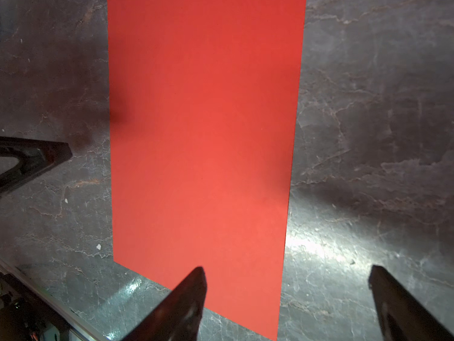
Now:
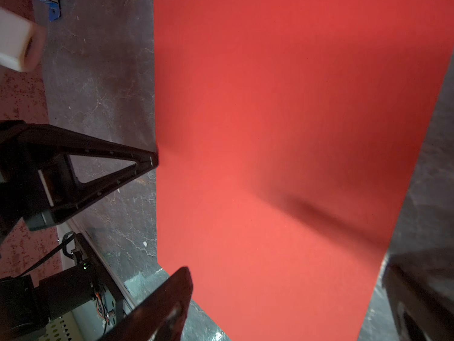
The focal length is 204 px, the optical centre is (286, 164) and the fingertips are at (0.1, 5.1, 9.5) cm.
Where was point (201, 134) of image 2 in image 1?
[155, 119]
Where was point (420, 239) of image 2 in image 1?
[307, 149]
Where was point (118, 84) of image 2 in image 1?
[68, 94]
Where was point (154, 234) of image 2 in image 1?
[110, 231]
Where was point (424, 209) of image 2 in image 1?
[306, 128]
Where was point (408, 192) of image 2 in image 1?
[297, 121]
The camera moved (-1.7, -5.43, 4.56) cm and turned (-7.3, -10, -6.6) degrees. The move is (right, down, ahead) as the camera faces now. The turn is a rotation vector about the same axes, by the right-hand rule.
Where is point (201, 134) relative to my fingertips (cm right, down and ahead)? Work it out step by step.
In image 1: (155, 119)
Lens distortion: small
Corrected for the turn = (155, 119) rotated by (7.3, 10, 6.6) degrees = (204, 84)
Disparity in y = 84 - 134 = -50 px
Pixels from centre = 84 - 164 = -80 px
Depth = (focal length × move down - pixels from centre × move ahead) / disparity = (204 × (-5.43) - (-80) × 4.56) / (-50) = (-1107.72 - (-364.8)) / (-50) = -742.92 / (-50) = 14.9 cm
Right of the camera ≈ -6.3 cm
Down from the camera ≈ -2.0 cm
Offset = (right, down, depth) - fingertips = (-6.3, -2.0, 14.9) - (0.1, 5.1, 9.5) = (-6.4, -7.1, 5.4) cm
Between the fingers? no
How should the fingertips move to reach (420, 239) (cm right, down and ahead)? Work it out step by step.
In image 1: (307, 149)
Lens distortion: small
Corrected for the turn = (307, 149) rotated by (7.3, 10, 6.6) degrees = (348, 126)
Disparity in y = 126 - 239 = -113 px
Pixels from centre = 126 - 164 = -38 px
Depth = (focal length × move down - pixels from centre × move ahead) / disparity = (204 × (-5.43) - (-38) × 4.56) / (-113) = (-1107.72 - (-173.28)) / (-113) = -934.44 / (-113) = 8.3 cm
Right of the camera ≈ 5.5 cm
Down from the camera ≈ 2.9 cm
Offset = (right, down, depth) - fingertips = (5.5, 2.9, 8.3) - (0.1, 5.1, 9.5) = (5.4, -2.2, -1.2) cm
Between the fingers? no
